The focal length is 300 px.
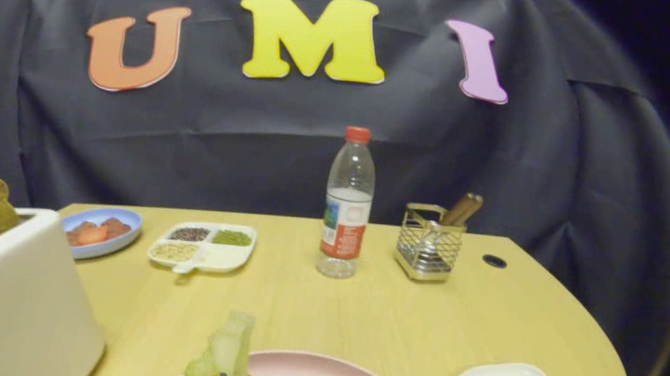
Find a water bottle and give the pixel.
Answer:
[346,206]

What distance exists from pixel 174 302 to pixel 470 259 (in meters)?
0.546

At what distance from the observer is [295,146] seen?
29.65 inches

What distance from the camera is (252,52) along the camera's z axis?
0.703m

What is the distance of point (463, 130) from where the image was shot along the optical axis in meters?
0.787

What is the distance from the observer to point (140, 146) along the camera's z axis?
68.3cm

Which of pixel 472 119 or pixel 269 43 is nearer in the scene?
pixel 269 43

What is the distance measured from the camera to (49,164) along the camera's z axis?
608mm

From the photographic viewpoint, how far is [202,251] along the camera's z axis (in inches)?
16.79

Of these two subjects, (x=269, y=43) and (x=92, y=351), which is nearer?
(x=92, y=351)

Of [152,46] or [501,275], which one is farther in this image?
[152,46]

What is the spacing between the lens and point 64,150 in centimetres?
62.6

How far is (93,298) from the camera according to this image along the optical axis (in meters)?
0.267

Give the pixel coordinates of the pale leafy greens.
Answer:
(226,351)

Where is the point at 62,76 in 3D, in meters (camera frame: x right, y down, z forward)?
(-0.727, -0.447, 0.564)

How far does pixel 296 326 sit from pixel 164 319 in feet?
0.496

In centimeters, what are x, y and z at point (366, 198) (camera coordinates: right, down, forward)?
(4.2, 1.5, 40.4)

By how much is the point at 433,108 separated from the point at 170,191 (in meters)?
0.751

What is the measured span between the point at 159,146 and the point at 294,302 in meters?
0.610

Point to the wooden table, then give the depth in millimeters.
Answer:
(293, 303), 347 millimeters
